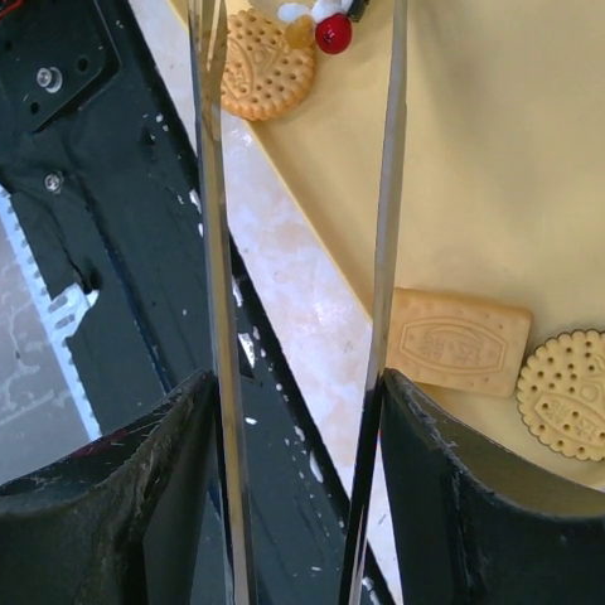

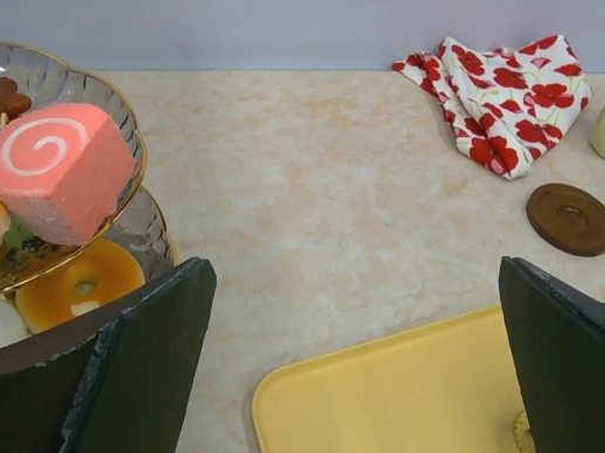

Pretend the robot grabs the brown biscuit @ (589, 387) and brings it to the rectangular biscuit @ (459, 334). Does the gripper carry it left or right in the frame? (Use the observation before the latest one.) left
